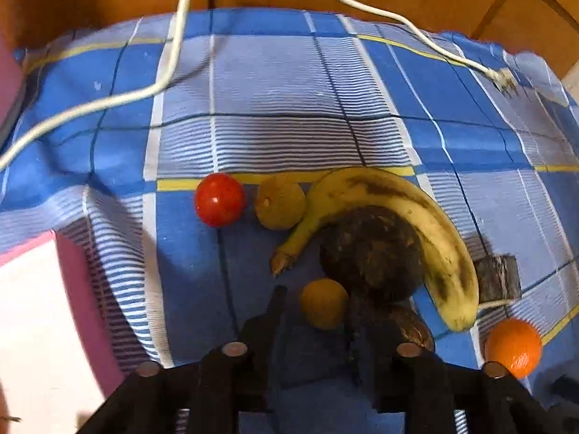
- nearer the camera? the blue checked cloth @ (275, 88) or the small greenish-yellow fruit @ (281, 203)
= small greenish-yellow fruit
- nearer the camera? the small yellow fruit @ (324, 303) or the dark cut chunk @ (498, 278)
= small yellow fruit
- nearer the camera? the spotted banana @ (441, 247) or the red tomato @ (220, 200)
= red tomato
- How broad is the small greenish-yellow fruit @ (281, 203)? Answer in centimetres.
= 2.5
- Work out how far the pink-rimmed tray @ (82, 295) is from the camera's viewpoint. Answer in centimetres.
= 8.8
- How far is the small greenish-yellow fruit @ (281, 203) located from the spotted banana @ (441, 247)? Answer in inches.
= 3.4
